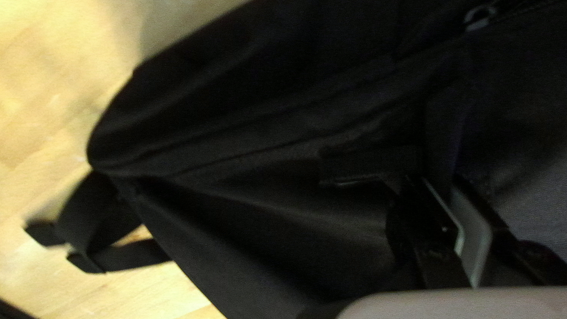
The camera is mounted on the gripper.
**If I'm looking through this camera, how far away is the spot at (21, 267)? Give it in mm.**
398 millimeters

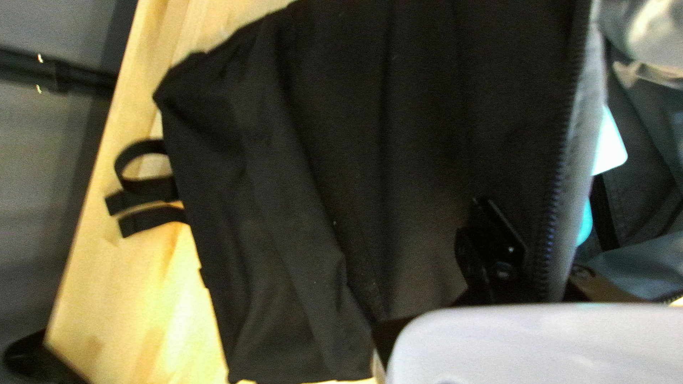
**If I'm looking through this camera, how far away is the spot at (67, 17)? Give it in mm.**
526 millimeters

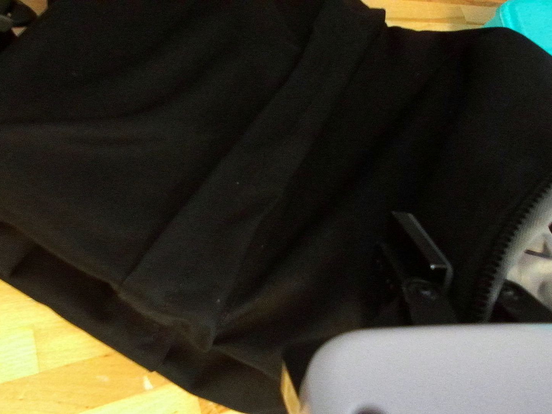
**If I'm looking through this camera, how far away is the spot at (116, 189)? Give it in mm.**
193 millimeters

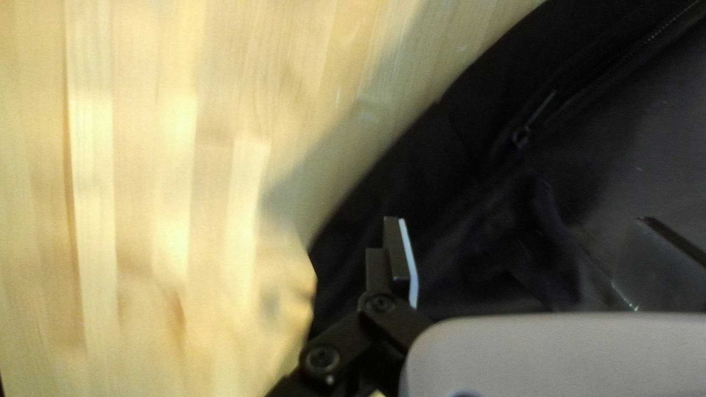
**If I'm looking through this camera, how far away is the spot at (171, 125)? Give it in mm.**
286 millimeters

